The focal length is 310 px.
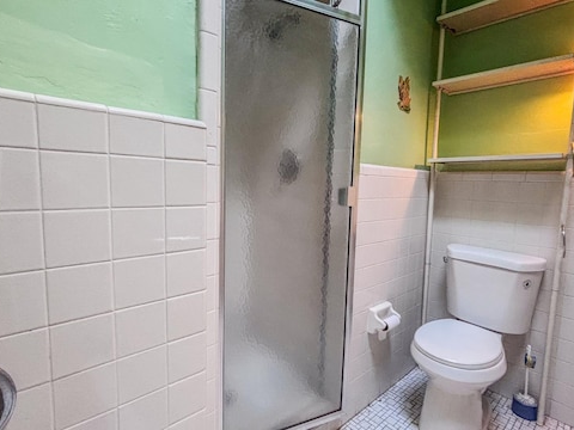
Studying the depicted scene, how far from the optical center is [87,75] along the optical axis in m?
0.70

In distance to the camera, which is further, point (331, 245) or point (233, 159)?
point (331, 245)

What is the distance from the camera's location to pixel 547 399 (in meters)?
1.53

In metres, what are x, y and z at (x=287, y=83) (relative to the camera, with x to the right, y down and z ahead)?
(0.00, -0.50, 1.18)

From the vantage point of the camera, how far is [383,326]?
1.51 metres

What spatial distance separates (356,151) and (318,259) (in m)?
0.51

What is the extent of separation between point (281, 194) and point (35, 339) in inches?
32.4

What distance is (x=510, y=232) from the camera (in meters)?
1.62

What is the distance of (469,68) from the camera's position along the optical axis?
174 centimetres

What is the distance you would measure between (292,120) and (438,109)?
1.11 meters

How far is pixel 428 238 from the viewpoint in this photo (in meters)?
1.88

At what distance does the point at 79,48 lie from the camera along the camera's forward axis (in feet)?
2.24

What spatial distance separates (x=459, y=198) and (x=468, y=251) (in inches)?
13.5

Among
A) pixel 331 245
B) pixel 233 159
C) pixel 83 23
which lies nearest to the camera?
pixel 83 23

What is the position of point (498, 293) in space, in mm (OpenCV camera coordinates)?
(1039, 385, 1502)

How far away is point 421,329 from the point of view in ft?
4.98

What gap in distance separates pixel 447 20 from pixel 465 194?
37.9 inches

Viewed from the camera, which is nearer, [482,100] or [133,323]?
[133,323]

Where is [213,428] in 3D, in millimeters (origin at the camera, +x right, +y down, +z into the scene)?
(-237, 693, 1026)

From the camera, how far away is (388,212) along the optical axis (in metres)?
1.61

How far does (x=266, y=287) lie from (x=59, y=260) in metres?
0.71

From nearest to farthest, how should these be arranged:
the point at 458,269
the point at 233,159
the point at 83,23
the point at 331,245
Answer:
the point at 83,23, the point at 233,159, the point at 331,245, the point at 458,269

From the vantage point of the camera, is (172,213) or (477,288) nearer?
(172,213)
